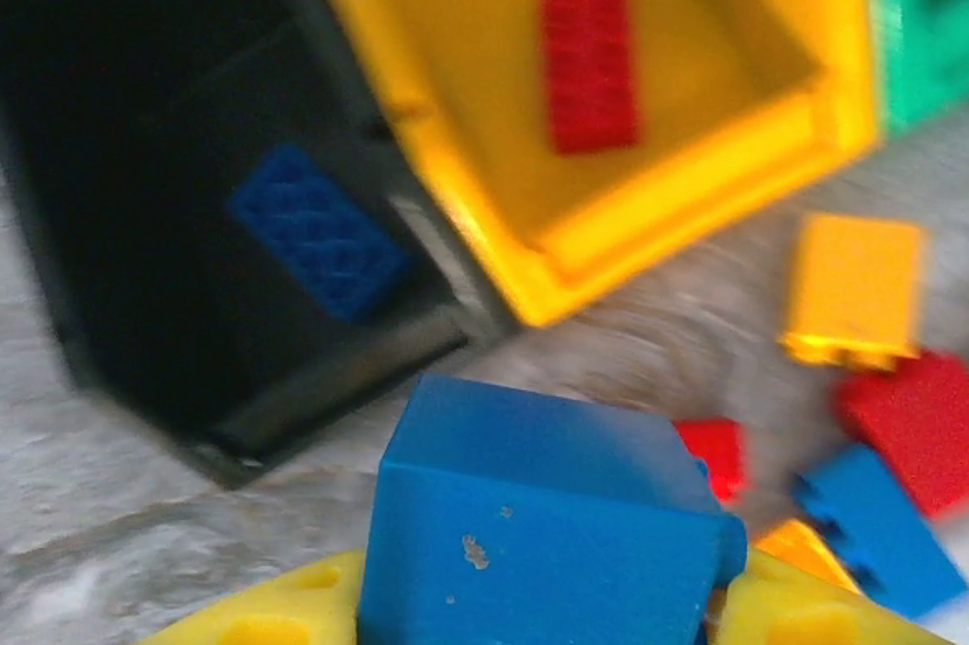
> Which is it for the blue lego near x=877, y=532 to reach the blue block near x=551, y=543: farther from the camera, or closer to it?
closer
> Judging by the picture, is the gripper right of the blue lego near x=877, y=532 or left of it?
left
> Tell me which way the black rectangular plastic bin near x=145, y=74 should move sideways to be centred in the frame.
right
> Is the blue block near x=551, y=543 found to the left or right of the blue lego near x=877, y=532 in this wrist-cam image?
left
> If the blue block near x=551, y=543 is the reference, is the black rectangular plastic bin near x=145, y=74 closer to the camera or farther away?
farther
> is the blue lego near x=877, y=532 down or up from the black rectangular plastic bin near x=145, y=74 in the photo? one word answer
down
